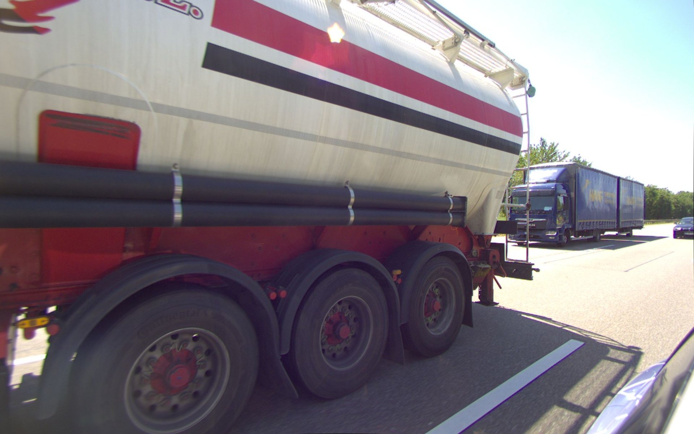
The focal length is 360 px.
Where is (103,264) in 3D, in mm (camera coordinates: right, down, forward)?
(-1486, 306, 2230)

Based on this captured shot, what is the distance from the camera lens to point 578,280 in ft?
26.0

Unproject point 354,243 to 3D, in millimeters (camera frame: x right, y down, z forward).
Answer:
(123, 294, 3622)

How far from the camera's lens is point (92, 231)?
2268 millimetres

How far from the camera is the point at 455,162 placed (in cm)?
407

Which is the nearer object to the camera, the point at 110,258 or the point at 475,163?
the point at 110,258

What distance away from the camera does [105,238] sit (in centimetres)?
232

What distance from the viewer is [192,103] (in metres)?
2.12

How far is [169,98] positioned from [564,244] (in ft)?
63.2

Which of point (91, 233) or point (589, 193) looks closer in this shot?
point (91, 233)

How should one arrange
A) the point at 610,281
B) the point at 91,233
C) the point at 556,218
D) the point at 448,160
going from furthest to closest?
the point at 556,218 → the point at 610,281 → the point at 448,160 → the point at 91,233

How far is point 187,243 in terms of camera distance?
254 centimetres

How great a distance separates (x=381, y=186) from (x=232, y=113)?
1746 mm

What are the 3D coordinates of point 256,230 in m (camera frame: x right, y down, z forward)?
(-0.71, 0.14, 2.97)

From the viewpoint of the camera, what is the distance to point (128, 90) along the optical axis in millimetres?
1897

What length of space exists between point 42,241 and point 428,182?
334 centimetres

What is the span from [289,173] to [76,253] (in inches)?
58.6

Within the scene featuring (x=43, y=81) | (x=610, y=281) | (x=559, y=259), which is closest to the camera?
(x=43, y=81)

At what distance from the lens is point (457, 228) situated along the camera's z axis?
4.96m

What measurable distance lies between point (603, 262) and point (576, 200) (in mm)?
8085

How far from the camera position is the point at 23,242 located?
2052 mm

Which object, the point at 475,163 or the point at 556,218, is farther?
the point at 556,218

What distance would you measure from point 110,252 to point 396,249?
2.80 m
